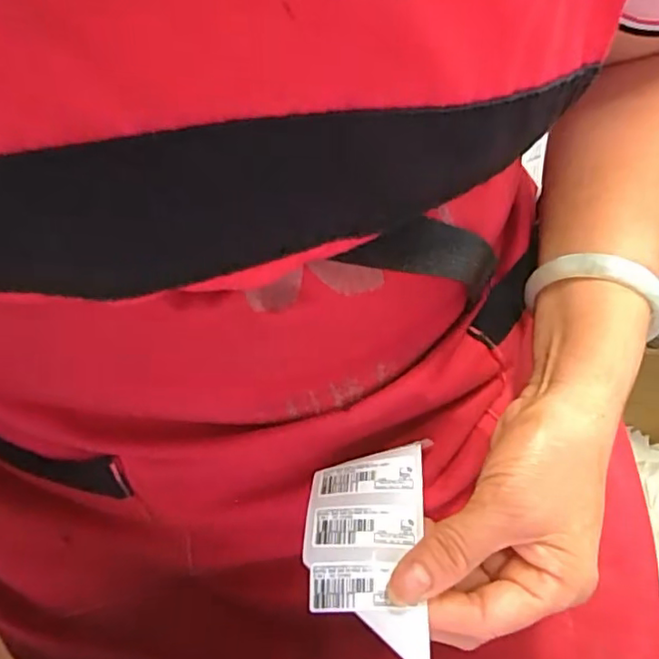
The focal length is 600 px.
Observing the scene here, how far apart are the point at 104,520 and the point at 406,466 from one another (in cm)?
17.5

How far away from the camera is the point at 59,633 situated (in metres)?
0.333

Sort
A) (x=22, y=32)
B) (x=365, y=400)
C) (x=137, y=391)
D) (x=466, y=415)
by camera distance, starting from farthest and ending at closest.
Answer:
(x=466, y=415)
(x=365, y=400)
(x=137, y=391)
(x=22, y=32)

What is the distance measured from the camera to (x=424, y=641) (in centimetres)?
21.9

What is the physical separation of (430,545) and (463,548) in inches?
0.52

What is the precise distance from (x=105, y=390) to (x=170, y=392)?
24 mm

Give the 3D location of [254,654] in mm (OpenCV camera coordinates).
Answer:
(-48, 215, 378)

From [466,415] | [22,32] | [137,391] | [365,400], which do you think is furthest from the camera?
[466,415]

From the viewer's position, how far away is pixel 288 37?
0.172 meters

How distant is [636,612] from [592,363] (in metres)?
0.192

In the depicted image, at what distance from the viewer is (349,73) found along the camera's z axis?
0.595 feet

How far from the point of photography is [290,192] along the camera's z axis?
202 millimetres

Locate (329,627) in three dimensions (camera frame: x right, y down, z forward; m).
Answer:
(0.001, 0.209, 0.398)

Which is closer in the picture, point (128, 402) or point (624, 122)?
point (128, 402)

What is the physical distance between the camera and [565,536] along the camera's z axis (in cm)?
22.5

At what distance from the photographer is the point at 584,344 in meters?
0.262

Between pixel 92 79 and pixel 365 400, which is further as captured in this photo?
pixel 365 400

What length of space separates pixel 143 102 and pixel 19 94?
1.11 inches

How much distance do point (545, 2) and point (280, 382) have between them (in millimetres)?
171

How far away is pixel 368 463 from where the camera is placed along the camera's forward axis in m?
0.275

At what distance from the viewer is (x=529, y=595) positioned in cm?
22.6

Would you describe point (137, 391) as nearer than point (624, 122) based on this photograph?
Yes

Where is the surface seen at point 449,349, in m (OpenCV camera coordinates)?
(0.063, 0.012, 0.306)
